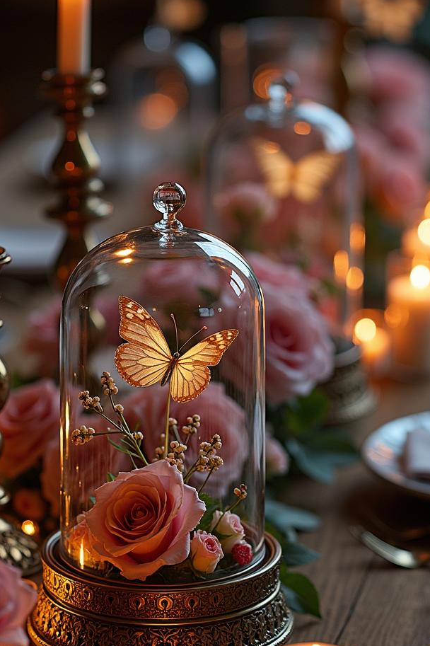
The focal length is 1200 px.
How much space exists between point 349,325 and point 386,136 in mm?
1159

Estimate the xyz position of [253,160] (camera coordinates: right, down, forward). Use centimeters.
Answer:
(6, -26, 192)

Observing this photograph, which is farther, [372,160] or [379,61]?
[379,61]

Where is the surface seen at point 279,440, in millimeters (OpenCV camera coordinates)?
(77, 140, 1424)

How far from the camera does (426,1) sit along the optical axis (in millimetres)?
5293

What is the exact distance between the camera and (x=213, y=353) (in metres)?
1.00

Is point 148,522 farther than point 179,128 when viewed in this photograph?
No

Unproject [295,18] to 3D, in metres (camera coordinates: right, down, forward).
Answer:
(0.37, -1.42, 5.69)

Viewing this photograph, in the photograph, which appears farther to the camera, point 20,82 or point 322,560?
point 20,82

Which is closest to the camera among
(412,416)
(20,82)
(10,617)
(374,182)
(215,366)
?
(10,617)

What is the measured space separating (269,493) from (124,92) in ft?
6.17

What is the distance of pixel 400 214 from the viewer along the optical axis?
243 cm

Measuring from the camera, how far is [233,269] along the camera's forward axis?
109cm

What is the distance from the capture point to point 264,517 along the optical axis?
118 cm

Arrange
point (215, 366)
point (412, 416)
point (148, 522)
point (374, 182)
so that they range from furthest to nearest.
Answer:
point (374, 182), point (412, 416), point (215, 366), point (148, 522)

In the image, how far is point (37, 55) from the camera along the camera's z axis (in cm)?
680

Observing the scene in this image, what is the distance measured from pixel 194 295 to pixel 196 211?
109 cm

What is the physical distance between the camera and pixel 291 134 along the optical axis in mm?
1842

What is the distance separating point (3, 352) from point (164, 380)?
89cm

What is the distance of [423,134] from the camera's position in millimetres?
2903

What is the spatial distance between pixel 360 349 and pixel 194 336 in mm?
670

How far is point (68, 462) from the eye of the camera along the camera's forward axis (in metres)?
1.07

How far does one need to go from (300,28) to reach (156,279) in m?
2.31
